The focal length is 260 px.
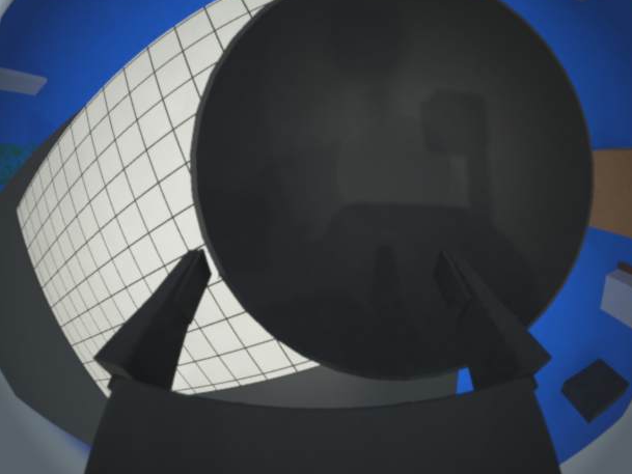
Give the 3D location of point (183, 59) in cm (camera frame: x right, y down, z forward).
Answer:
(-10.7, -14.0, 15.9)

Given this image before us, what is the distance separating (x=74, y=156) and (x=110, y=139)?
0.064m

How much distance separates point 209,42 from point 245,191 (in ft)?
0.457

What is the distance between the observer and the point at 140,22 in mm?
957

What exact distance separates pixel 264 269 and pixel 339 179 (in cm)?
7.8

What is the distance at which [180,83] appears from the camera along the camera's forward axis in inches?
6.43

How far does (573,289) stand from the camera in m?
1.104

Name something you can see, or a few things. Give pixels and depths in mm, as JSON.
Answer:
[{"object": "bowl", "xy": [388, 166], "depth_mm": 164}]

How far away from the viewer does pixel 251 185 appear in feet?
0.437

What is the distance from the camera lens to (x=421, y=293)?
15.3cm

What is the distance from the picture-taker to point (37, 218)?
20.3 centimetres

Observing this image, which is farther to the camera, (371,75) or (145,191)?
(145,191)

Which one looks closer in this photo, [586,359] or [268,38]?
[268,38]

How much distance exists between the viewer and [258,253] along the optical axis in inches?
5.09

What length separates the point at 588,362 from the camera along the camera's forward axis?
47.88 inches

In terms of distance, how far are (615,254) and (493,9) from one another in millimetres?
2322

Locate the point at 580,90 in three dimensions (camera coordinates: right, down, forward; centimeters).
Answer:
(161.5, -89.0, 84.1)

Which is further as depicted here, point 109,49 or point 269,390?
point 109,49
